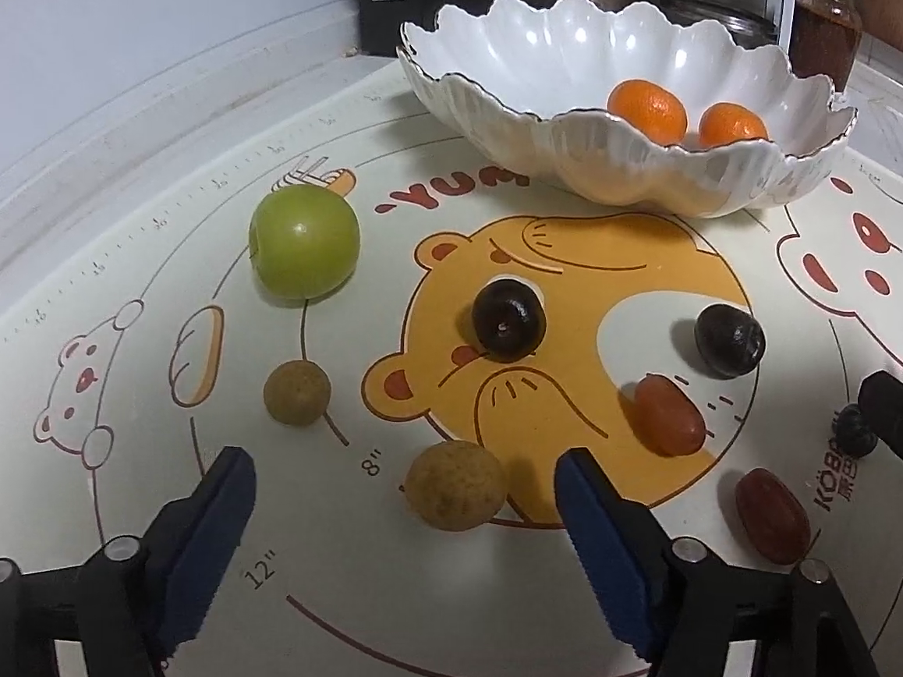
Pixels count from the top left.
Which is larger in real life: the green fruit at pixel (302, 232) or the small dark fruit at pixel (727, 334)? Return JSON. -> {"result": "green fruit"}
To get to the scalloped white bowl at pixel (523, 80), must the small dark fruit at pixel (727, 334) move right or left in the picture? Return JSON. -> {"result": "left"}
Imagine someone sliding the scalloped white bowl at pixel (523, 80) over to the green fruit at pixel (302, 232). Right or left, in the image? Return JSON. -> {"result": "left"}
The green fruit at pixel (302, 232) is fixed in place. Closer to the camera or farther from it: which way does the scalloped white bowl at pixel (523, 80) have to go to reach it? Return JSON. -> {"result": "closer"}
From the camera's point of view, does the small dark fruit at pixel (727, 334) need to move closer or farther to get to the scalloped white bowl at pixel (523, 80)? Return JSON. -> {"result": "farther"}
